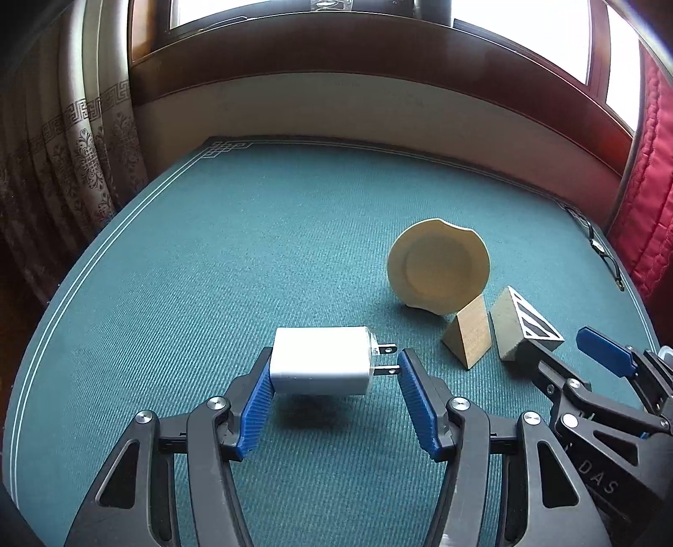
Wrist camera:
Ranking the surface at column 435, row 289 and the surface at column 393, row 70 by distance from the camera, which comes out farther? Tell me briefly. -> The surface at column 393, row 70, by depth.
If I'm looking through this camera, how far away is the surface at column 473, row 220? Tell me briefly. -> Its depth is about 0.251 m.
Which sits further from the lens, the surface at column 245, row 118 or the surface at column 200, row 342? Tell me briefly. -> The surface at column 245, row 118 is deeper.
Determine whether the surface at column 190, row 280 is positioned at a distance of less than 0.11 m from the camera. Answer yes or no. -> no
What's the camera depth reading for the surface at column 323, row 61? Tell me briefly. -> The camera is 0.290 m from the surface at column 323, row 61.
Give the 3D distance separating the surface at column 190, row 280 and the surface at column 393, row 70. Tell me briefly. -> Looks like 0.394 m.
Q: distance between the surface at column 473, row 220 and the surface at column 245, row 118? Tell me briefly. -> Roughly 0.401 m in a straight line.
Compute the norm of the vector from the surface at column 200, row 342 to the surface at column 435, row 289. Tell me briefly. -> 0.154 m
